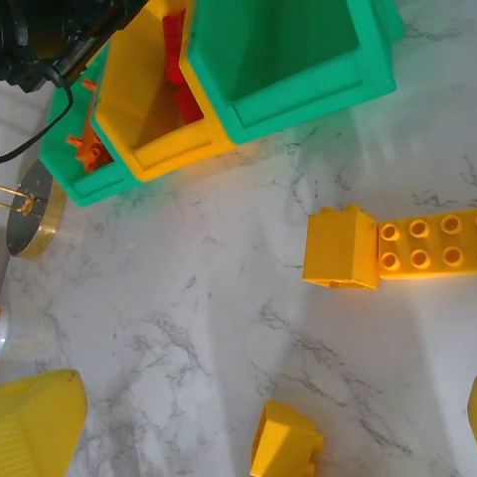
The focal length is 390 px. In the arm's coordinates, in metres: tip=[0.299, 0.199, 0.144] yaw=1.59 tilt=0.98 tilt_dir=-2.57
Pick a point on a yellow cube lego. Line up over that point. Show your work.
Yellow cube lego: at (340, 248)
Spot straight below the gripper: (444, 389)
Error right in the image ≈ -0.035 m
Error up in the image ≈ 0.070 m
Image right, in the arm's axes = (cos(yaw), sin(yaw)) = (cos(1.59), sin(1.59)) = (-0.019, 1.000)
Image up, in the arm's axes = (-sin(yaw), cos(yaw)) = (-1.000, -0.019)
Move = error right × image right + error up × image up = -0.035 × (-0.019, 1.000) + 0.070 × (-1.000, -0.019) = (-0.069, -0.036) m
Goal = tip + move = (0.299, 0.199) + (-0.069, -0.036) = (0.230, 0.163) m
Distance to move = √((-0.069)² + (-0.036)²) = 0.078 m
Lined up before the move (within 0.02 m)? 0.078 ≥ 0.02, so no
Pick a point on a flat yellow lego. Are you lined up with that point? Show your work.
Flat yellow lego: at (446, 243)
Spot straight below the gripper: (444, 389)
Error right in the image ≈ 0.013 m
Error up in the image ≈ 0.069 m
Image right, in the arm's axes = (cos(yaw), sin(yaw)) = (cos(1.59), sin(1.59)) = (-0.019, 1.000)
Image up, in the arm's axes = (-sin(yaw), cos(yaw)) = (-1.000, -0.019)
Move = error right × image right + error up × image up = 0.013 × (-0.019, 1.000) + 0.069 × (-1.000, -0.019) = (-0.069, 0.012) m
Goal = tip + move = (0.299, 0.199) + (-0.069, 0.012) = (0.230, 0.211) m
Distance to move = √((-0.069)² + 0.012²) = 0.070 m
Lined up (within 0.02 m)? 0.070 ≥ 0.02, so no
